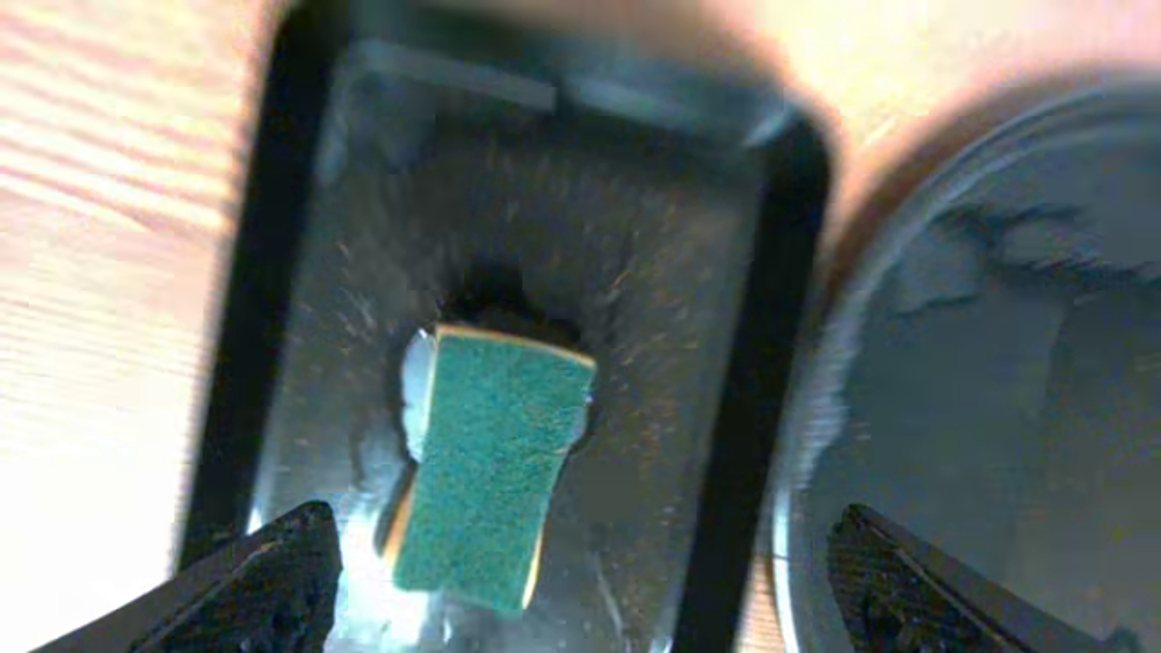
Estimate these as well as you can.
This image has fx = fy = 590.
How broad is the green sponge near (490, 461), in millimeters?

46 mm.

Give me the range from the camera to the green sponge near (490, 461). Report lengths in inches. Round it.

8 in.

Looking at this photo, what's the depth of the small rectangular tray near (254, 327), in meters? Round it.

0.20 m.

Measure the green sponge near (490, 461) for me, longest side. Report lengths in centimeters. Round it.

9 cm.

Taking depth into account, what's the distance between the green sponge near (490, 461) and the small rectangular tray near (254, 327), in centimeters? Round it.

9 cm.

